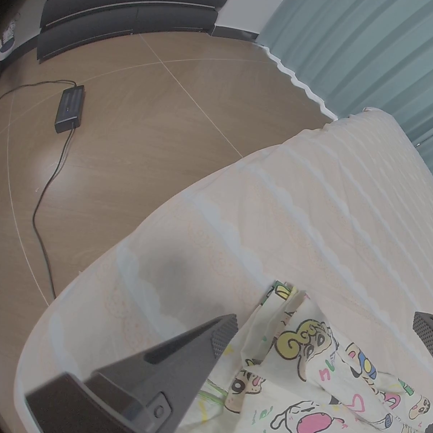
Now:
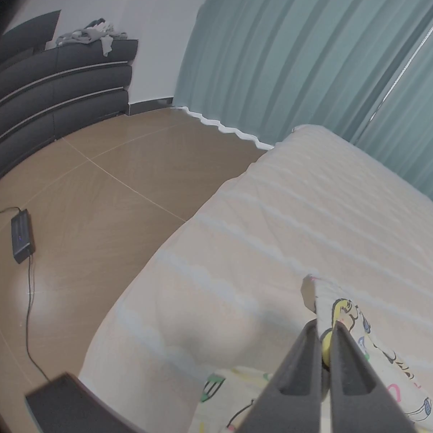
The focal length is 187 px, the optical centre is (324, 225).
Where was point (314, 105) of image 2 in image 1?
[391, 94]
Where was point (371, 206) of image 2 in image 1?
[417, 207]
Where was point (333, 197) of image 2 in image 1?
[392, 185]
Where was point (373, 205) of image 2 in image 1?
[418, 207]
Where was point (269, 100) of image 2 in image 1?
[350, 72]
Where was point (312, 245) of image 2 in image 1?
[371, 215]
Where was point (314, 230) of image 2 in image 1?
[374, 204]
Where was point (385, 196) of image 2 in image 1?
[428, 205]
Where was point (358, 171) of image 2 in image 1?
[413, 172]
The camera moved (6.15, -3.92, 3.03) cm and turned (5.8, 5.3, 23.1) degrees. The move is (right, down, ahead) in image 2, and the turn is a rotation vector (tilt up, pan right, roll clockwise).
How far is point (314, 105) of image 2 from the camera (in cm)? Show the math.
Match in image 1: (391, 94)
Lens distortion: too large to triangulate
Estimated depth ≈ 123.4 cm
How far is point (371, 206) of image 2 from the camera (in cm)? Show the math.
Match in image 1: (417, 207)
Lens distortion: too large to triangulate
Estimated depth ≈ 51.7 cm
